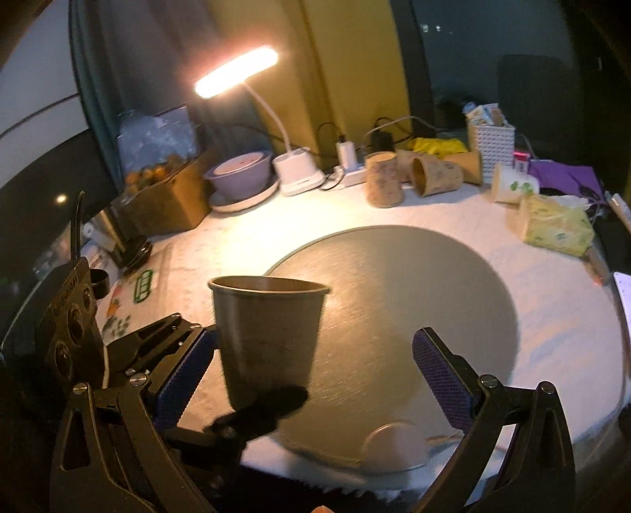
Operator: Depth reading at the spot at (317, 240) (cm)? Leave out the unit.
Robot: 36.6
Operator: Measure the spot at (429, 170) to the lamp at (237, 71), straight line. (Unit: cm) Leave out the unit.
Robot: 36.6
